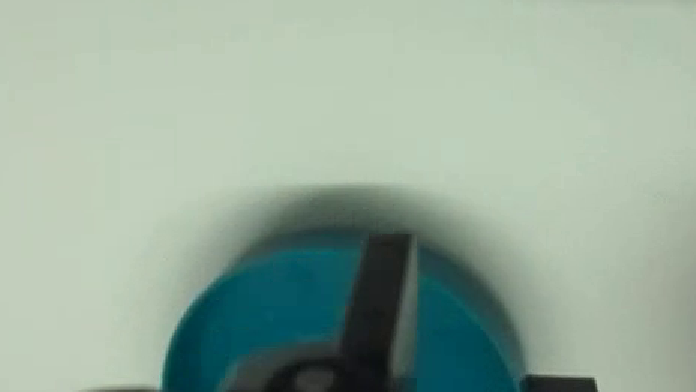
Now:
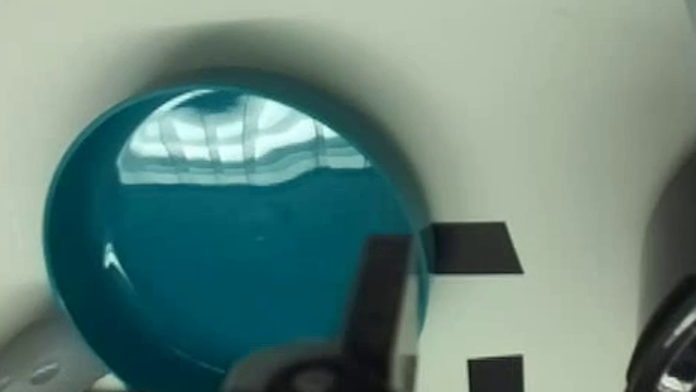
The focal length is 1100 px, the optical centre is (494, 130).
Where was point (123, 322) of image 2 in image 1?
out of view
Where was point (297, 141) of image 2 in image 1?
hidden
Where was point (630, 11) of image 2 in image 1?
out of view
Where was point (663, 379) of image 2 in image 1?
out of view
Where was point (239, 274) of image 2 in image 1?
out of view
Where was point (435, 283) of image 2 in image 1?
out of view
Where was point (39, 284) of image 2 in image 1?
out of view
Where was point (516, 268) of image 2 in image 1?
out of view
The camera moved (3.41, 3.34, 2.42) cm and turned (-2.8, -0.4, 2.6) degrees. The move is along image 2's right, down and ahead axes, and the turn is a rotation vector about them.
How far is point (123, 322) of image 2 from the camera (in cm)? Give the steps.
Same point in image 1: out of view, so can't triangulate
Depth by eye: about 34.6 cm
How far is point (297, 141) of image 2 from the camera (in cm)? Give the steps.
Same point in image 1: hidden, so can't triangulate
Depth by eye: about 32.3 cm
